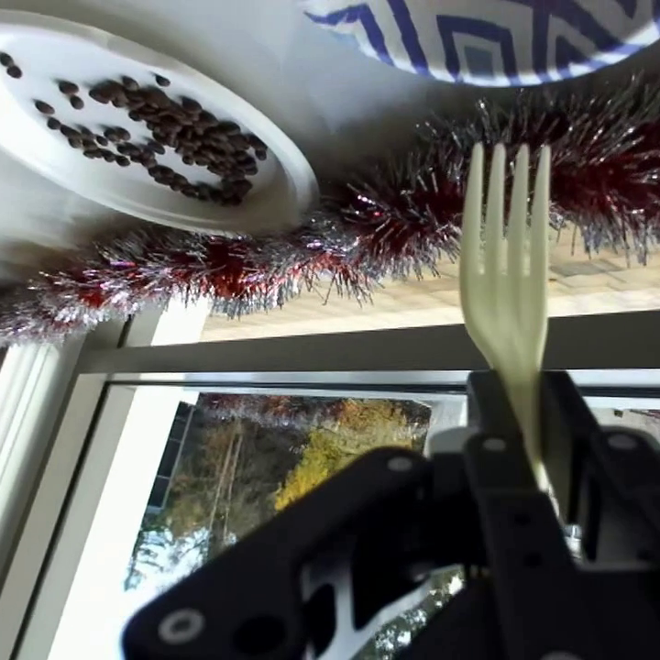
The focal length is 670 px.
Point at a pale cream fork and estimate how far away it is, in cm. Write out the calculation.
Position in the image: (506, 275)
Edge pixels: (464, 318), (547, 318)
Size in the image = 547 − 464 = 83 px
Physical size ≈ 2.1 cm
Distance from the camera = focal length × physical size / size in the image = 670 × 2.1 / 83 = 17.0 cm
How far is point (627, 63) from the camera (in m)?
0.275
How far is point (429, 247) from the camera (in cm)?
37.7
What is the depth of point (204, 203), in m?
0.486
